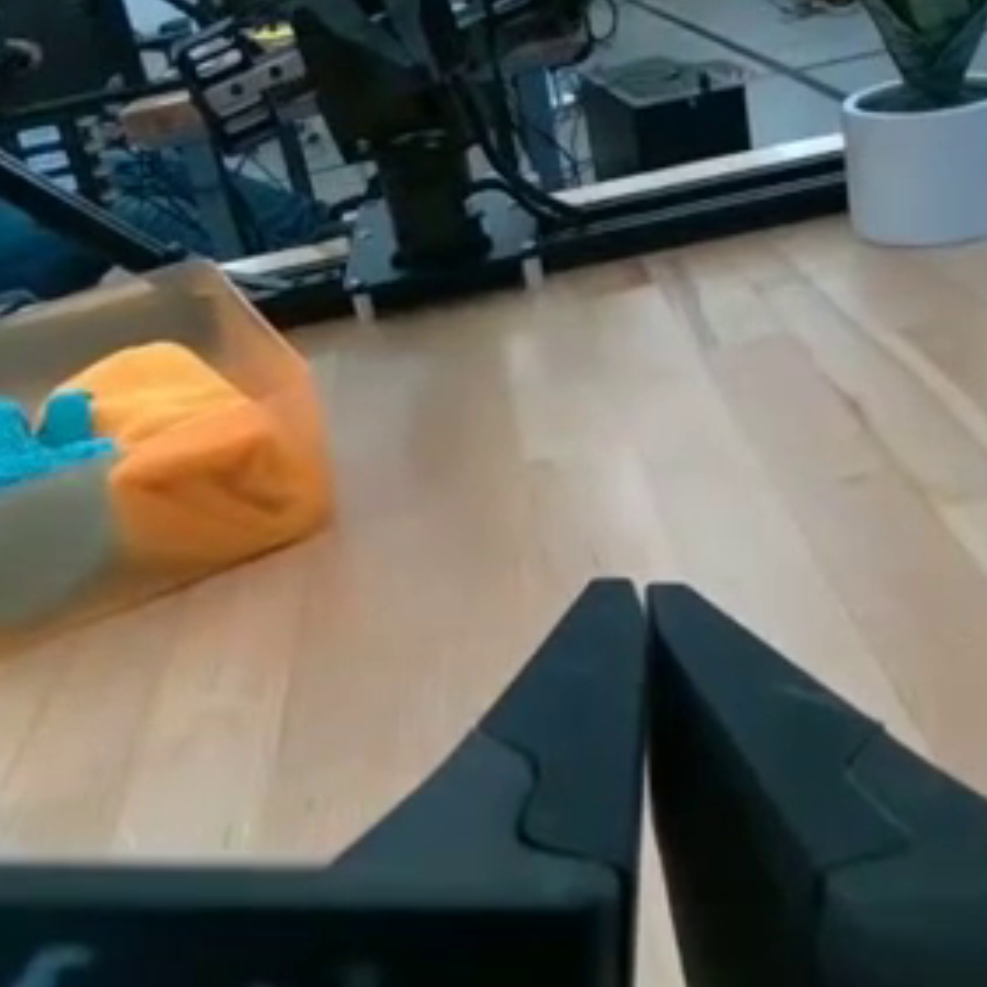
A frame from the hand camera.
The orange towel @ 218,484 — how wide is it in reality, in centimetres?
Roughly 6.7 centimetres
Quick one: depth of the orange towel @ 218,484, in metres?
Roughly 0.455 metres
